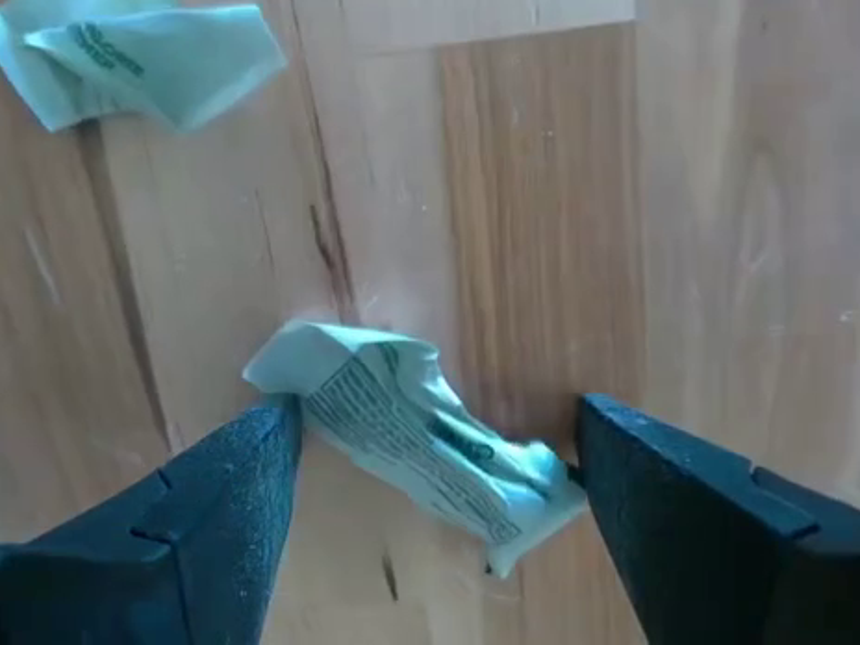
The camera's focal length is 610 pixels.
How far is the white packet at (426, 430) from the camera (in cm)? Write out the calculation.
Real size ~ 6.0 cm
Edge pixels: (288, 322), (555, 531)
Size in pixels = sqrt((555 - 288)**2 + (531 - 322)**2) = 339 px
Distance from the camera = focal length * real size / size in pixels = 610 * 6.0 / 339 = 10.8 cm
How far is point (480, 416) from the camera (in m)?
0.108
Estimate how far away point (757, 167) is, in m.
0.097
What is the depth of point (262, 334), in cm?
10.6
